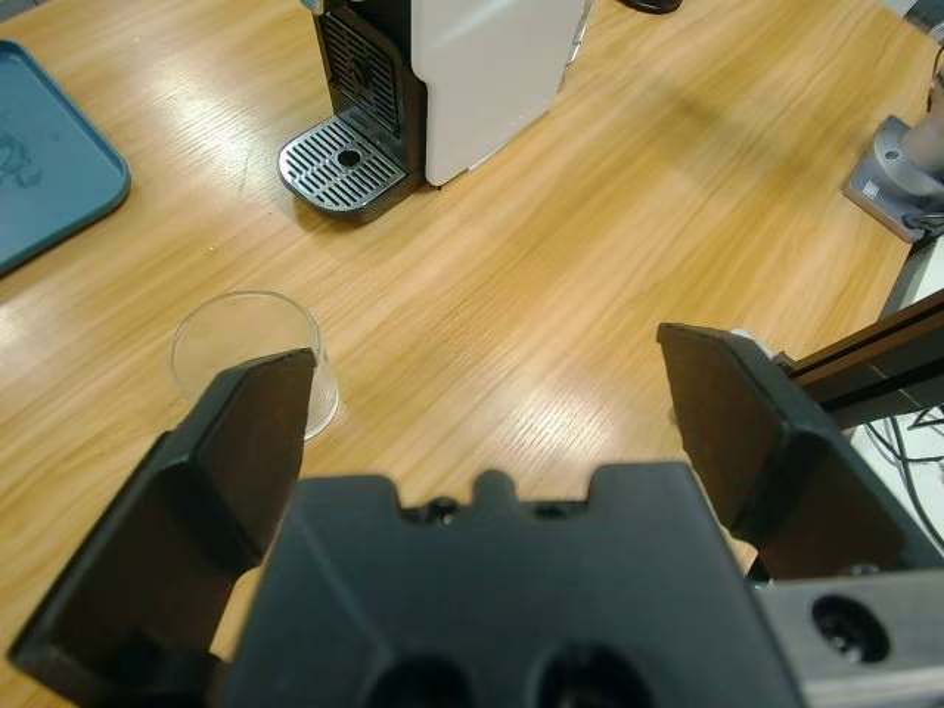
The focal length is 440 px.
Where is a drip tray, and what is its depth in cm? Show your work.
Location: (329, 165)
Endpoints: (297, 138), (373, 201)
Size in the image = sqrt((373 - 297)^2 + (201 - 138)^2) = 99 px
Actual size ≈ 8.2 cm
Distance = focal length * actual size / size in the image = 440 * 8.2 / 99 = 36.4 cm
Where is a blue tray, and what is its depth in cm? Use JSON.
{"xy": [64, 177], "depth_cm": 33.0}
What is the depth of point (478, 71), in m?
0.312
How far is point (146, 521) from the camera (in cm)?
6.6
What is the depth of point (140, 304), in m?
0.310
